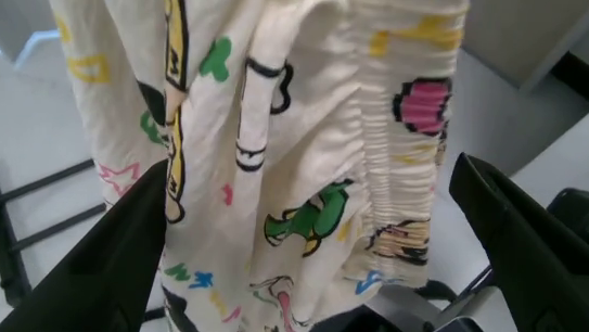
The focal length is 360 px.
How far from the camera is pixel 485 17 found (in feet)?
4.264

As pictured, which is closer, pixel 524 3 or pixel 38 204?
pixel 38 204

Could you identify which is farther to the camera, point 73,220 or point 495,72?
point 495,72

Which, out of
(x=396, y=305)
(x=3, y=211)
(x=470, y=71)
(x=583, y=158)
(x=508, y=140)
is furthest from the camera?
(x=470, y=71)

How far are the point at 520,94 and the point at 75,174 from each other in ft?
4.851

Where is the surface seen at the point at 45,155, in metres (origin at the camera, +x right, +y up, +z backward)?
(-0.671, 0.028, -0.930)

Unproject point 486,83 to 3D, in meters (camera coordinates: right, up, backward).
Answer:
(0.707, 0.305, -1.304)

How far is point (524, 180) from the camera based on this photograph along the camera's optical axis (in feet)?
2.751

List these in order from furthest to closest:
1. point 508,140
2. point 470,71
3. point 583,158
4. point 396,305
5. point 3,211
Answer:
point 470,71, point 508,140, point 3,211, point 583,158, point 396,305

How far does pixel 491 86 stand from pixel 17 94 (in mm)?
1571

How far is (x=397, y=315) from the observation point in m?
0.576

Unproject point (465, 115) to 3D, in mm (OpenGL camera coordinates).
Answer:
(582, 170, -1200)

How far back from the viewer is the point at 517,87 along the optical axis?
1308 millimetres

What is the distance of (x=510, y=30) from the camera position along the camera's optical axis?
49.36 inches

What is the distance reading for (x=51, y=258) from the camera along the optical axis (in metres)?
0.783

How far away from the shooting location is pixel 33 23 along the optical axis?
1.109 metres

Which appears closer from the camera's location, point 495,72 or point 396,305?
point 396,305

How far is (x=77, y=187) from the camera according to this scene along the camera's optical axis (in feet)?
2.909

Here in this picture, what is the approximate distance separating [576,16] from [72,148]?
1.554 m

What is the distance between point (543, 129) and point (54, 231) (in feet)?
4.959

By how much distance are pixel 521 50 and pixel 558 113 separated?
0.868 ft

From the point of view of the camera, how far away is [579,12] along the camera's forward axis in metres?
1.098

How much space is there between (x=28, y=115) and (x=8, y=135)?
0.078 meters
